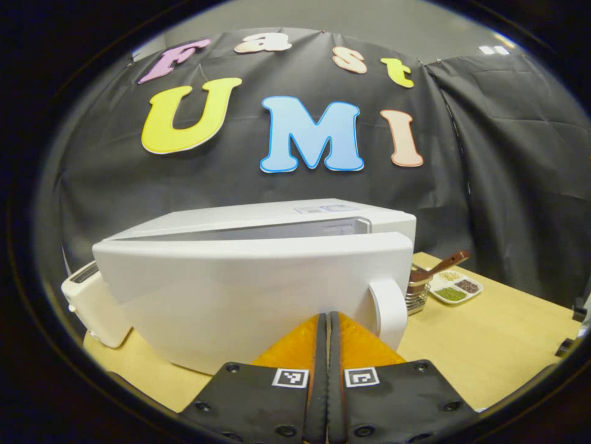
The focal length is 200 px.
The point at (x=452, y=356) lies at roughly 18.4 centimeters from the camera.
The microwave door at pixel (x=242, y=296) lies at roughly 14.2 centimeters from the camera.
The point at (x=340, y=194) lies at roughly 64.1 centimeters from the camera.
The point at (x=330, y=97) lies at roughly 60.8 centimeters from the camera.
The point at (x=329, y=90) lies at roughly 60.4 centimeters from the camera.
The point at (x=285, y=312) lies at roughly 14.5 centimeters from the camera.
